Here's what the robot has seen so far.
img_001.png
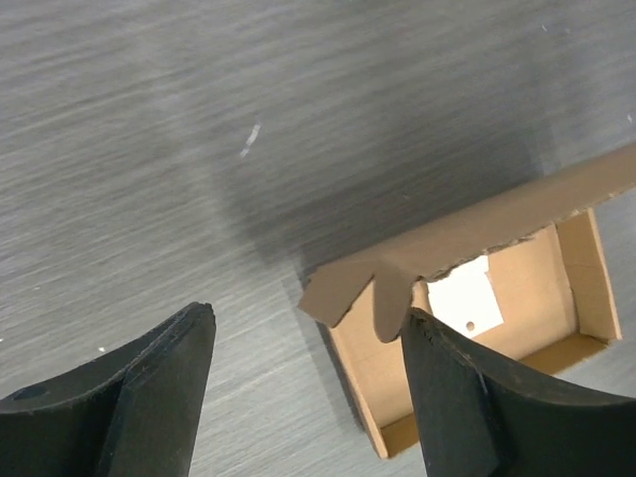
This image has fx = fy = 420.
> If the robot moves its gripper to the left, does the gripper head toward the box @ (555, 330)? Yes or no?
no
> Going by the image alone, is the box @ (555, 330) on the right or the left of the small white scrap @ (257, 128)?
right
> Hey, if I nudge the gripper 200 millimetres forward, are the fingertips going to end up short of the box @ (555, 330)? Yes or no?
no
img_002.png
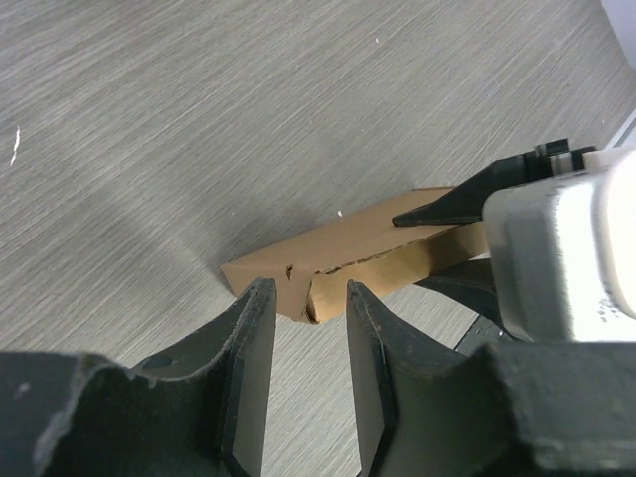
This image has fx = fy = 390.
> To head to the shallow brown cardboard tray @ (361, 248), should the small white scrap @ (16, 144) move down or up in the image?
down
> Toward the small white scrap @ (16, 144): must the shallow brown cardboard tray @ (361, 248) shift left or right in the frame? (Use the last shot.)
left
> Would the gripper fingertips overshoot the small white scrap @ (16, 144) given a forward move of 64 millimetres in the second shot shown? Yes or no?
no
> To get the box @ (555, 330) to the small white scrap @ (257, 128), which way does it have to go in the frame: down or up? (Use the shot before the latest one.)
up
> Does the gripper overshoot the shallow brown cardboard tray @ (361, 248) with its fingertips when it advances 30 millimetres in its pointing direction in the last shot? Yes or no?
no
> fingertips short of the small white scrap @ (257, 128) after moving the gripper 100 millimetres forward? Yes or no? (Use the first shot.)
yes
